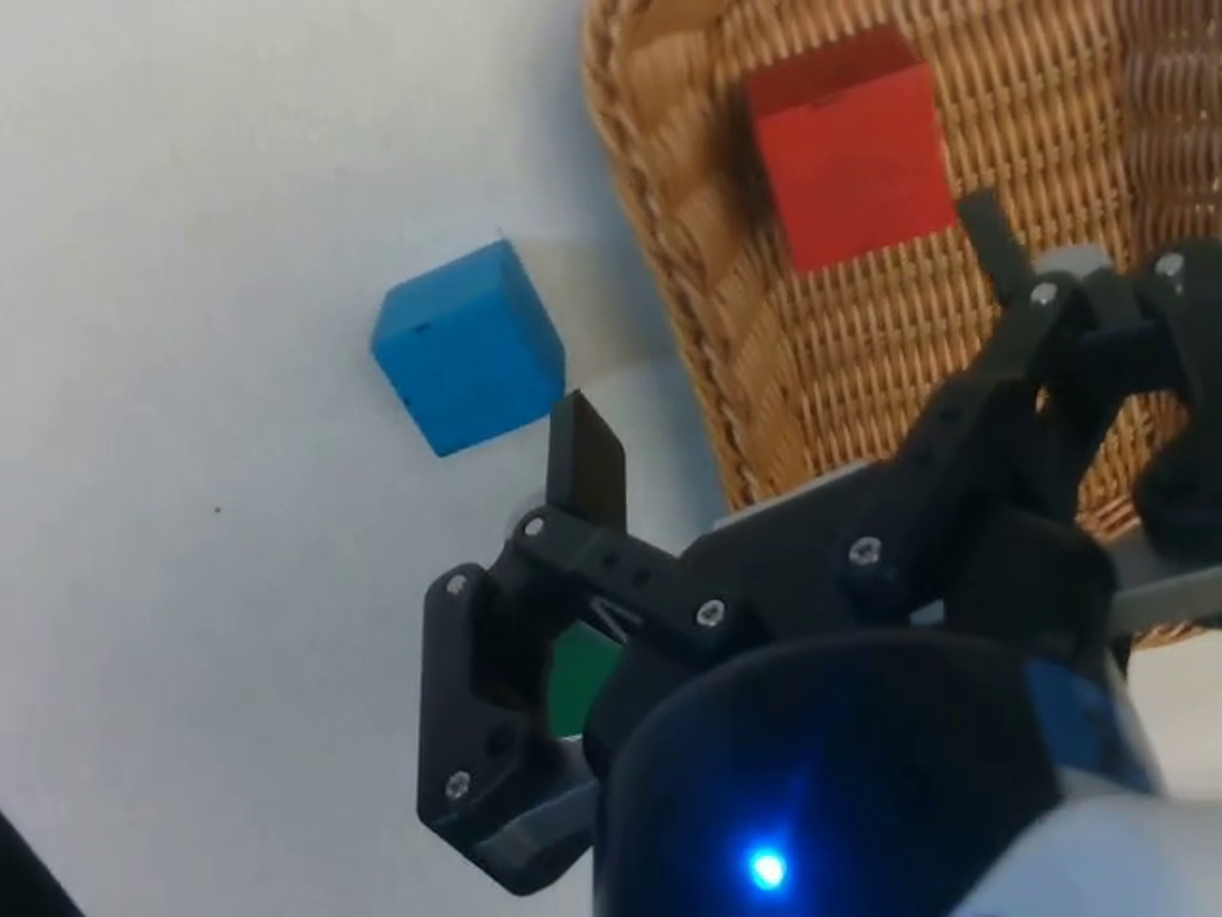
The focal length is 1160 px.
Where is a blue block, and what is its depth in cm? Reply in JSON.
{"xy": [466, 346], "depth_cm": 38.7}
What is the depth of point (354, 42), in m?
0.38
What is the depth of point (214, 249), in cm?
41.9
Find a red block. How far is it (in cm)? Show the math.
Position in the image: (848, 146)
Edge pixels: (823, 47), (886, 248)
Size in the image = √((886 − 823)² + (248 − 47)²) = 211 px
Real size ≈ 6.5 cm
Distance = focal length × real size ÷ size in the image = 1160 × 6.5 ÷ 211 = 35.7 cm
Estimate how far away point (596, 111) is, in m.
0.34
